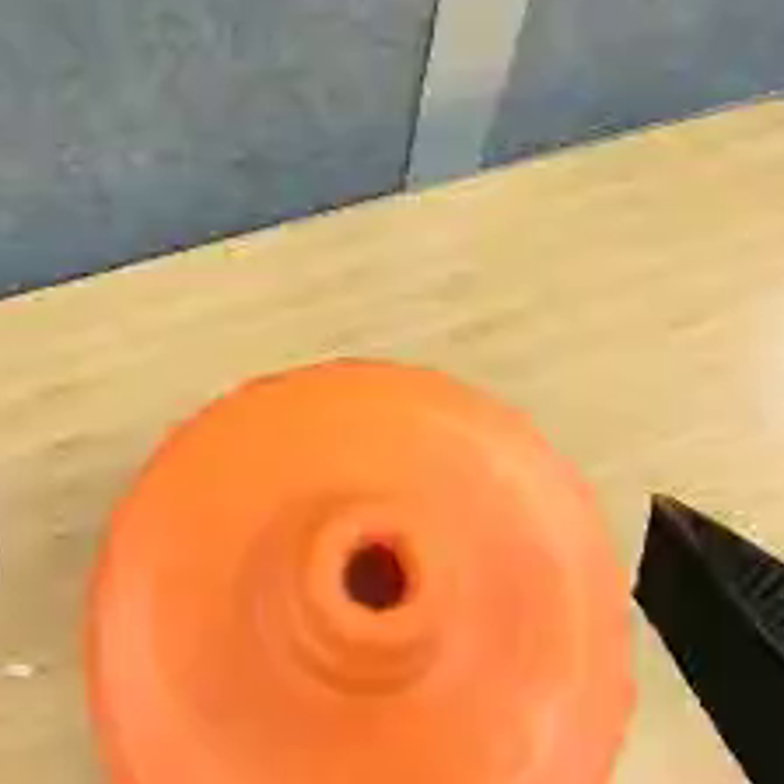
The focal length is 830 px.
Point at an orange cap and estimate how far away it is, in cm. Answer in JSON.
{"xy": [362, 610], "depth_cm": 8.6}
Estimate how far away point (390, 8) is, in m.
0.33
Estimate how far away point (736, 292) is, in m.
0.36
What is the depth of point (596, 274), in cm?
36.3
